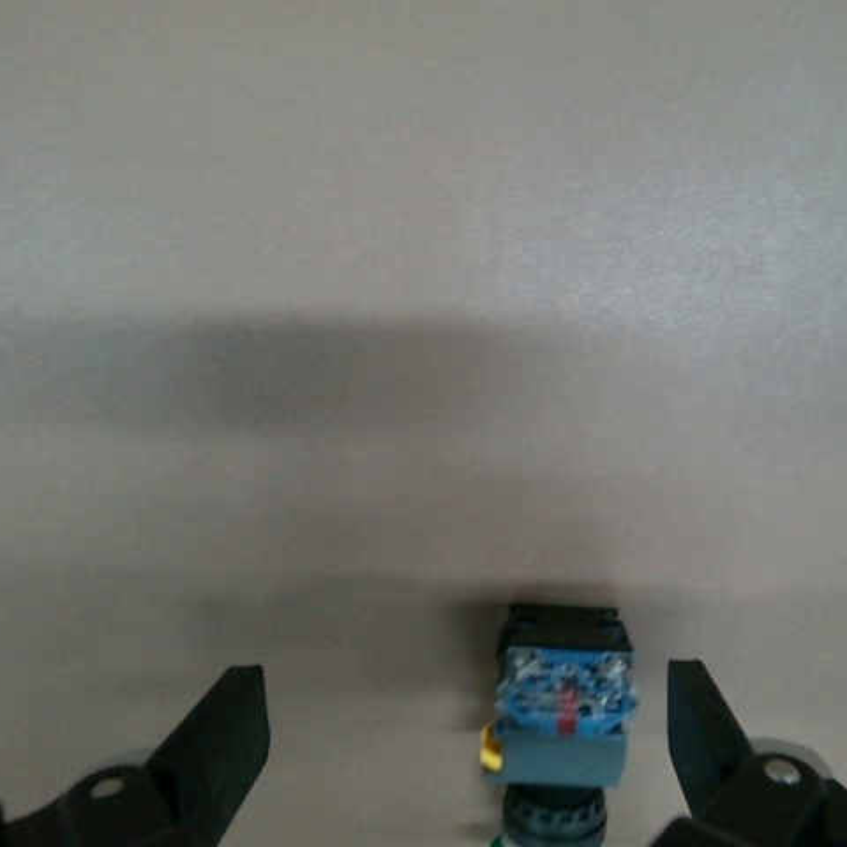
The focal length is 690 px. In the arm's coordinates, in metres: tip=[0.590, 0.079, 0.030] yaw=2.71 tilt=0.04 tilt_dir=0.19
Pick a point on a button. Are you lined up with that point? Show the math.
Button: pixel (560, 706)
Where the gripper would land: (477, 616)
Offset right in the picture ≈ 0.022 m
Offset up in the picture ≈ -0.014 m
Picture right, in the arm's axes = (cos(yaw), sin(yaw)) = (cos(2.71), sin(2.71)) = (-0.908, 0.418)
Picture up, in the arm's axes = (-sin(yaw), cos(yaw)) = (-0.418, -0.908)
Move = offset right × picture right + offset up × picture up = 0.022 × (-0.908, 0.418) + (-0.014) × (-0.418, -0.908) = (-0.014, 0.022) m
Goal = tip + move = (0.590, 0.079) + (-0.014, 0.022) = (0.576, 0.101) m
Length of the move = √((-0.014)² + 0.022²) = 0.026 m
Lined up (within 0.02 m)? 0.026 ≥ 0.02, so no
